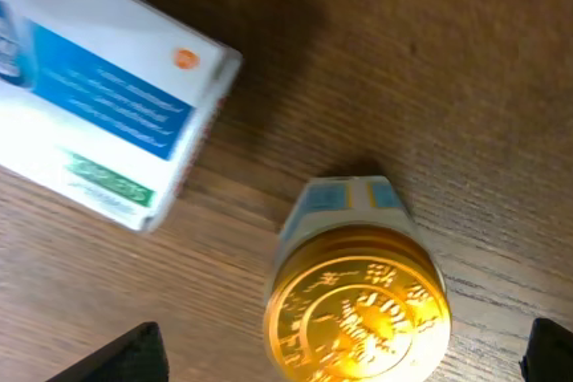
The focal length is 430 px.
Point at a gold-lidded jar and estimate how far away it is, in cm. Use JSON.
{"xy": [356, 318], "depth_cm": 8.6}
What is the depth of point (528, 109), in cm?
12.8
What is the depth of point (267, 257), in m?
0.139
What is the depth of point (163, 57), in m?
0.093
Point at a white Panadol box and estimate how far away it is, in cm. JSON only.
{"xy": [76, 85], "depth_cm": 9.3}
